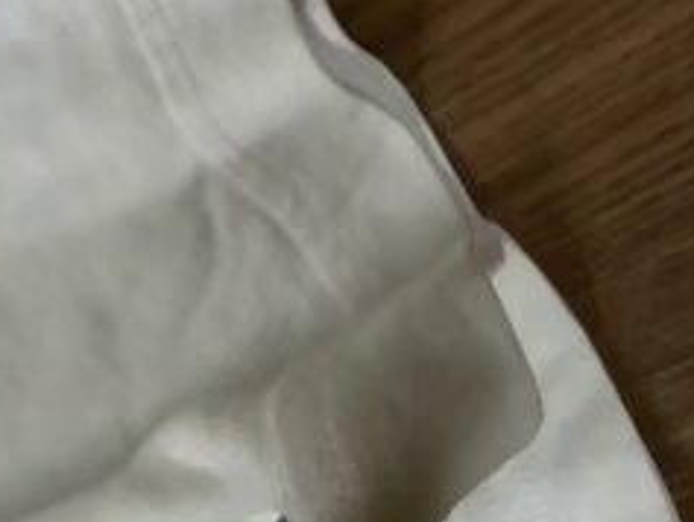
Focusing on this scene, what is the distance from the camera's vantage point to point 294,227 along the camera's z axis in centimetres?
13.1

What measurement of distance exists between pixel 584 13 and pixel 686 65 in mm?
16

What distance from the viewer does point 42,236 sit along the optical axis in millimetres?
142

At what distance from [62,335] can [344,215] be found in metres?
0.049

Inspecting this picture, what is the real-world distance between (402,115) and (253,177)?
0.023m

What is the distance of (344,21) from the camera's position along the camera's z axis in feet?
0.453

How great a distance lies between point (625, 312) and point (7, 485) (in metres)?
0.102

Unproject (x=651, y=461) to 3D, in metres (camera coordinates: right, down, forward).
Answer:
(0.047, 0.031, 0.147)

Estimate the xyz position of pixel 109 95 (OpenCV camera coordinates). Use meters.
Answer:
(-0.033, -0.023, 0.133)

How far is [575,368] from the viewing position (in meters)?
0.141

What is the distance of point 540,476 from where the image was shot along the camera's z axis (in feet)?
0.438

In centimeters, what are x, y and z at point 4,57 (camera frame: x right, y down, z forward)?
(-4.9, -2.9, 13.6)

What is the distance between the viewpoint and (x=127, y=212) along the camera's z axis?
0.450ft

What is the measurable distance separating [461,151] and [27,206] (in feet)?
0.212

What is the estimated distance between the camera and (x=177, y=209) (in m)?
0.135

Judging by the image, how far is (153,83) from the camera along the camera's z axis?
0.428 feet

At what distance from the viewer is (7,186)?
0.142 m
